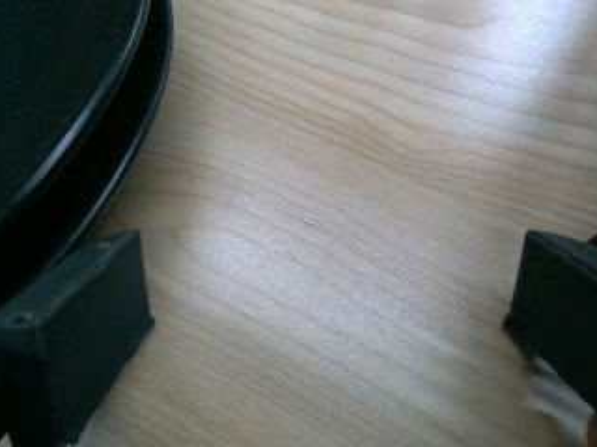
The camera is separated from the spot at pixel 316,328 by 10 centimetres.
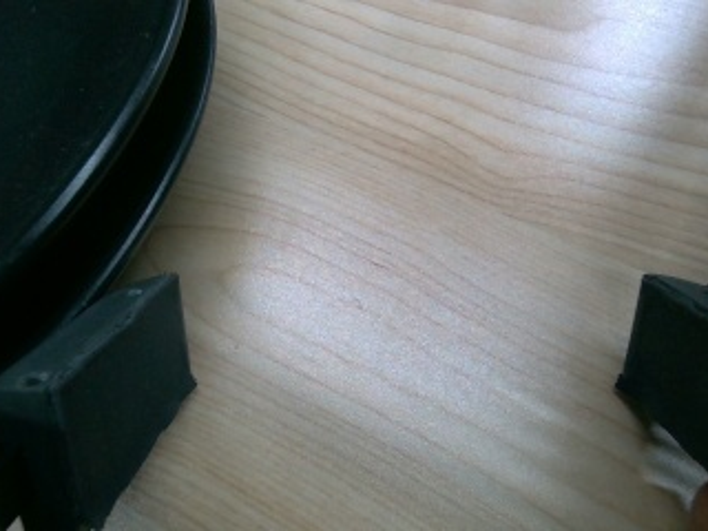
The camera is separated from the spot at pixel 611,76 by 14 centimetres.
